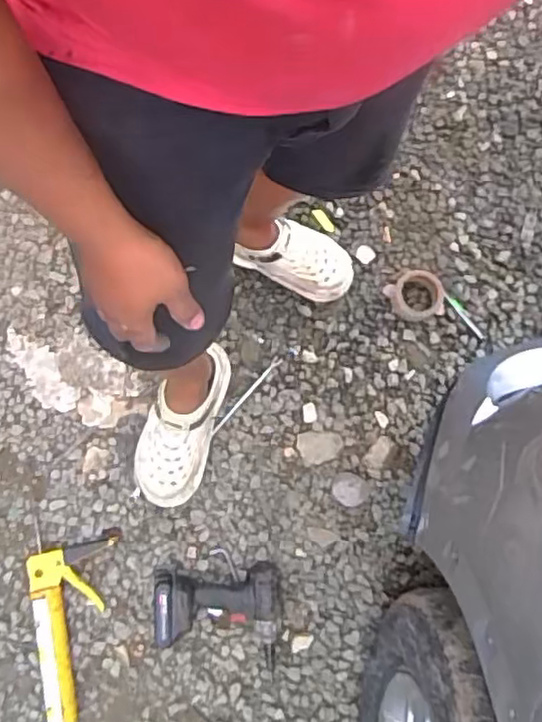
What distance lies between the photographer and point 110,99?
482 millimetres

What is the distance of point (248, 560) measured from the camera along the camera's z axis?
49.04 inches

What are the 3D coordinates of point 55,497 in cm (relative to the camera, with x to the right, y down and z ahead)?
(-40.6, 25.5, 124.4)

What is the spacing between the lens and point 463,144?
1394 millimetres

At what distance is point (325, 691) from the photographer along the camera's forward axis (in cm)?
121.9

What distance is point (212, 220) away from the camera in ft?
2.085

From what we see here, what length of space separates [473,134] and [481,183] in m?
0.112

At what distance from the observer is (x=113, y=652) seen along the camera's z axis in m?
1.211

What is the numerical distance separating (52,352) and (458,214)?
87.2 cm

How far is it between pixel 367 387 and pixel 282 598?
16.52 inches

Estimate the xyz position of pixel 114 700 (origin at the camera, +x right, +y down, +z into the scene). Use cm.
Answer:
(-27.8, 59.6, 119.9)

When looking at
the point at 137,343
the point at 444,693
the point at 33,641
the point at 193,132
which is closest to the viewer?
the point at 193,132

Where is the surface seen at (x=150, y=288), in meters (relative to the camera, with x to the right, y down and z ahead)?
(-0.103, -0.062, 0.553)

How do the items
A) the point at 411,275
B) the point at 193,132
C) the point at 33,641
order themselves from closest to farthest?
the point at 193,132, the point at 33,641, the point at 411,275

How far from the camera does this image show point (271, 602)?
118.3 cm

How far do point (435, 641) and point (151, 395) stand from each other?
67.5cm

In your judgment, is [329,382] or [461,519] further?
[329,382]

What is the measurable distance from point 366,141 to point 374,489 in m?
0.708

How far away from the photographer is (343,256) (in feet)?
4.226

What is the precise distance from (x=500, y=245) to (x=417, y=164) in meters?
0.241

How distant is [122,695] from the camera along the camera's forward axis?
1.203 metres

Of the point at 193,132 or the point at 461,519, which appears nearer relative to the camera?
the point at 193,132
